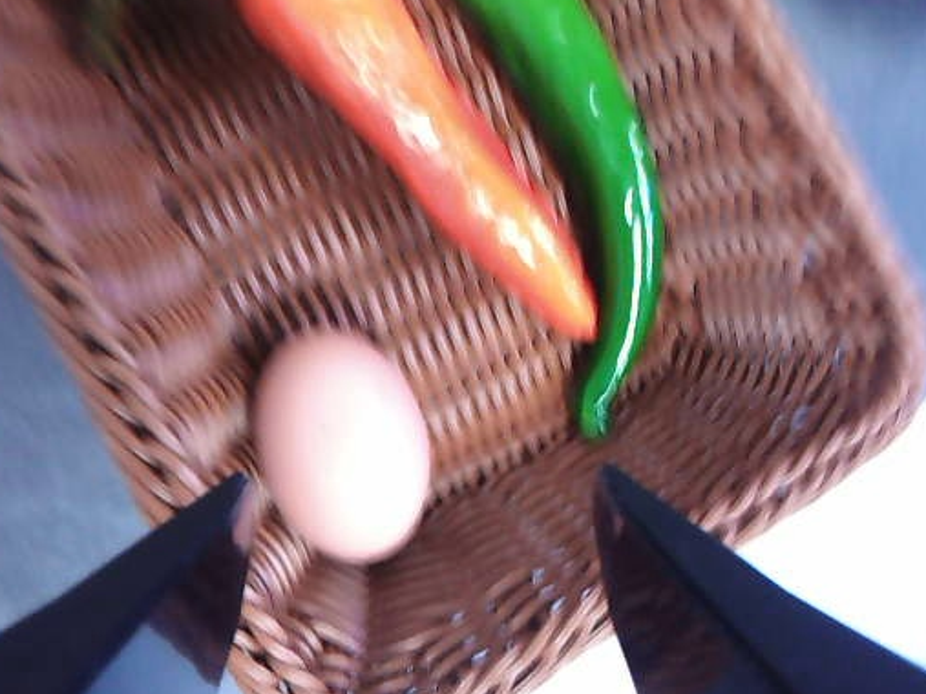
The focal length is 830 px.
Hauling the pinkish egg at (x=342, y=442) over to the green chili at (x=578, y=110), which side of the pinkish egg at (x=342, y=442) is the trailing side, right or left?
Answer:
left
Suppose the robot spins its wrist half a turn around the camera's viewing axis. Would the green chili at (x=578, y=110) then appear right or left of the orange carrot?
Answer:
left
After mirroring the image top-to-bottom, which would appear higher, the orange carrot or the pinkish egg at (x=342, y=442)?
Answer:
the pinkish egg
